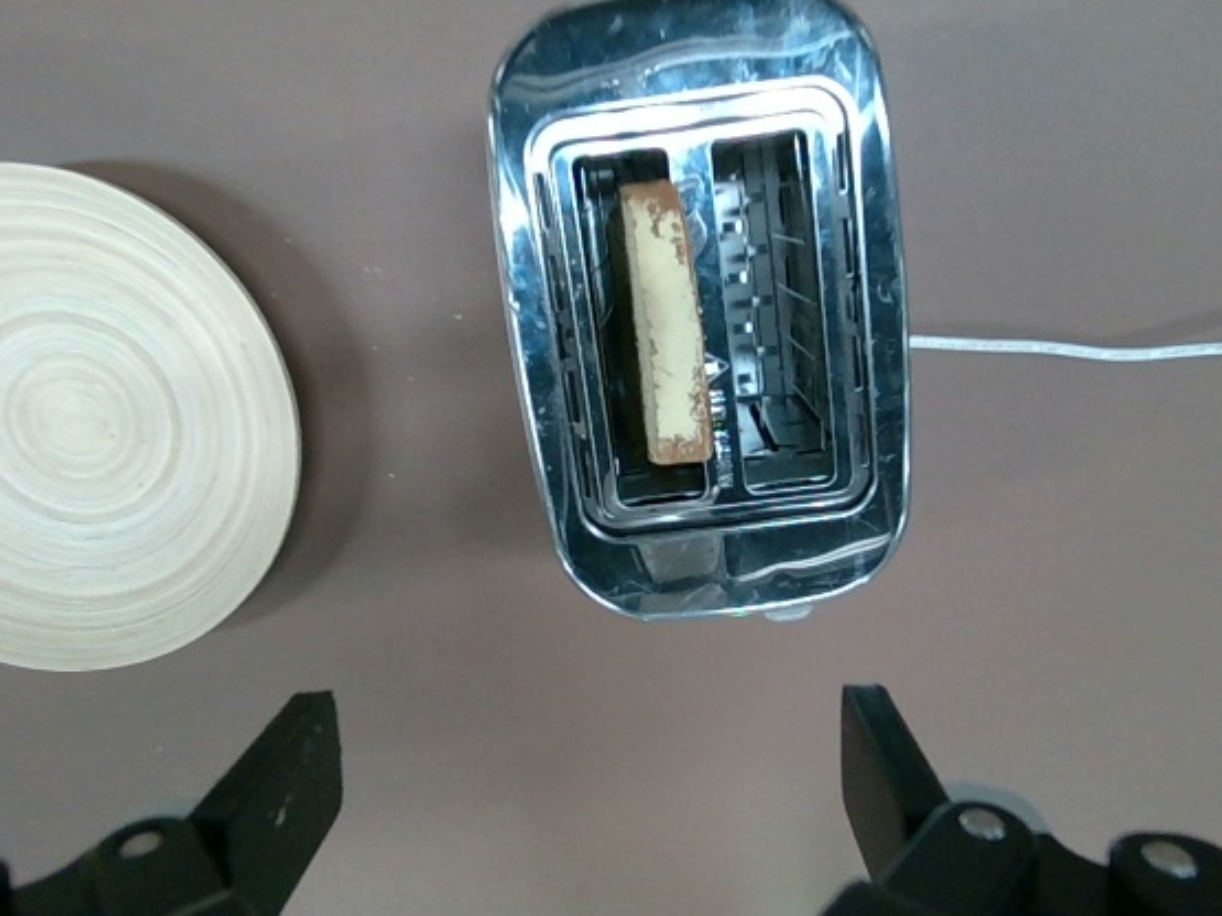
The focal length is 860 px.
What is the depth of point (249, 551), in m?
0.51
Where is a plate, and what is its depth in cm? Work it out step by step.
Pixel: (122, 432)
Endpoints: (118, 190), (118, 663)
Size in pixels = 663 - 190 = 473 px
Physical size ~ 28.6 cm
Depth = focal length * physical size / size in pixels = 860 * 28.6 / 473 = 52.0 cm
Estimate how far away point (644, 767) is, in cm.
57.6
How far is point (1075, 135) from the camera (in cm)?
48.3
